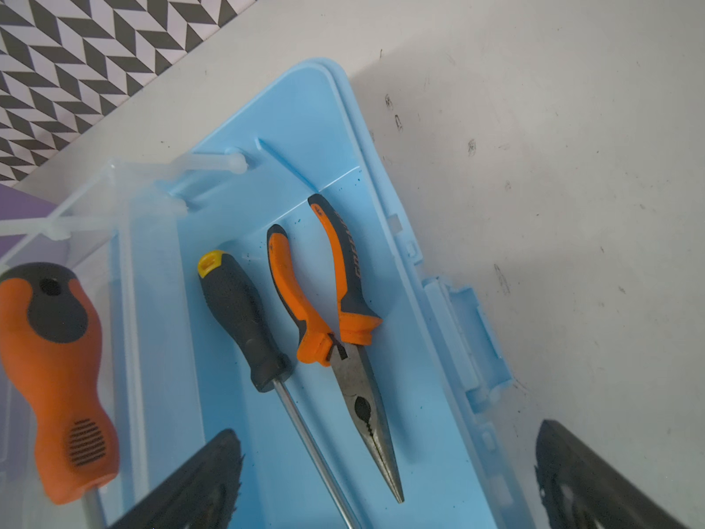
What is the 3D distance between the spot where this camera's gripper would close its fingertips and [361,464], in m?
0.09

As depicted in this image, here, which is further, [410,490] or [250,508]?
[250,508]

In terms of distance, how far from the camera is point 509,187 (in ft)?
0.55

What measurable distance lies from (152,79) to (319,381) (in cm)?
39.2

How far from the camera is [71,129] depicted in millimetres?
397

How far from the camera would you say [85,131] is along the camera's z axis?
0.40 metres

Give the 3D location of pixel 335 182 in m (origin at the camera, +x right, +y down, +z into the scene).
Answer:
(-0.012, -0.053, 0.209)

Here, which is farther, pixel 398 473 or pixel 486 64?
pixel 486 64

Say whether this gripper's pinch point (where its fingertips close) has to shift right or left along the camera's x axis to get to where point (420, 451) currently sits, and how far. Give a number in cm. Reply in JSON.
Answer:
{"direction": "right", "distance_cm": 2.9}

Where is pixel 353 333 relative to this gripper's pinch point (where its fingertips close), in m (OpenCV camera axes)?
(-0.005, -0.017, 0.069)

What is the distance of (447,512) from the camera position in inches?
5.56

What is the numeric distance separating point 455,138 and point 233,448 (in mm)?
189

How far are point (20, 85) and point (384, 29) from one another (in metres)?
0.42

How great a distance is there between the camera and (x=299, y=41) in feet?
0.88

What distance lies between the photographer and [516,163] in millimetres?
169

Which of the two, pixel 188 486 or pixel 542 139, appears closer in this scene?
pixel 188 486

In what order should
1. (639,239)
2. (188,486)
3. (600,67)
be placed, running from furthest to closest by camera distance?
(600,67)
(639,239)
(188,486)

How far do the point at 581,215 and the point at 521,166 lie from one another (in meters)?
0.04

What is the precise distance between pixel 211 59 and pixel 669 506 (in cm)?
45.2

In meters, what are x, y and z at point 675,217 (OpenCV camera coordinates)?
(0.150, -0.021, 0.137)

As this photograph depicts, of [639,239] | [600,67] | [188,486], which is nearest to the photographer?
[188,486]

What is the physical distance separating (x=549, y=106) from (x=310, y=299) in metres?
0.18

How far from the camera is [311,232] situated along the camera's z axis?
0.674 ft

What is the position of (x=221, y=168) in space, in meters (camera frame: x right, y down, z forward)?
(-0.070, -0.048, 0.160)

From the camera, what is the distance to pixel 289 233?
212 millimetres

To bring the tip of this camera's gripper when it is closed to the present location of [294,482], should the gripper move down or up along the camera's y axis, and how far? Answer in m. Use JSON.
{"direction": "down", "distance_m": 0.068}

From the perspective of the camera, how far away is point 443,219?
177mm
